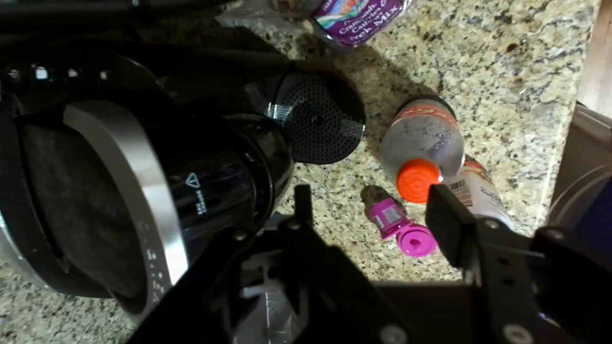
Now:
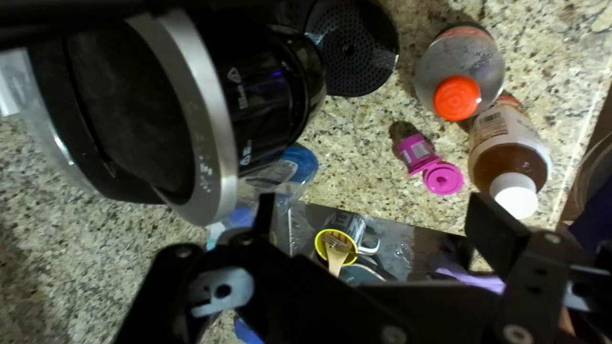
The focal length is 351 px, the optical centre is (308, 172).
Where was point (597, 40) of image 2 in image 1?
[546, 110]
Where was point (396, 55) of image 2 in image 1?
[363, 125]
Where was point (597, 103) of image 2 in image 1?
[554, 167]
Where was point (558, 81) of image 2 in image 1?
[516, 147]
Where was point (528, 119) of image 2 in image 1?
[491, 185]
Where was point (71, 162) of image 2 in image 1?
[20, 257]
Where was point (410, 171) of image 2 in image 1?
[383, 236]
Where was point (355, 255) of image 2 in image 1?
hidden
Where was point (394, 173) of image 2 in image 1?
[368, 236]
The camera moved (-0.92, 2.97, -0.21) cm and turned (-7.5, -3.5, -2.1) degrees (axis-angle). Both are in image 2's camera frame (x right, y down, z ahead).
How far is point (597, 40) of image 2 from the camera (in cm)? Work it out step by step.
In image 1: (546, 110)
Lens distortion: small
Without the rotation = (546, 110) rotated by (7.5, 3.5, 2.1) degrees = (590, 67)
Parallax in y = 67 - 40 = 27 px
Pixels from centre = 67 - 172 = -105 px
Depth = (focal length * move down - pixels from centre * move ahead) / parallax = (351 * 2.97 - (-105) * (-0.21)) / 27 = (1042.47 - 22.05) / 27 = 1020.42 / 27 = 37.8 cm
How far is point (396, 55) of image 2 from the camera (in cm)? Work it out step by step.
In image 1: (363, 125)
Lens distortion: small
Without the rotation = (363, 125) rotated by (7.5, 3.5, 2.1) degrees = (390, 79)
Parallax in y = 79 - 55 = 24 px
Pixels from centre = 79 - 172 = -93 px
Depth = (focal length * move down - pixels from centre * move ahead) / parallax = (351 * 2.97 - (-93) * (-0.21)) / 24 = (1042.47 - 19.53) / 24 = 1022.94 / 24 = 42.6 cm
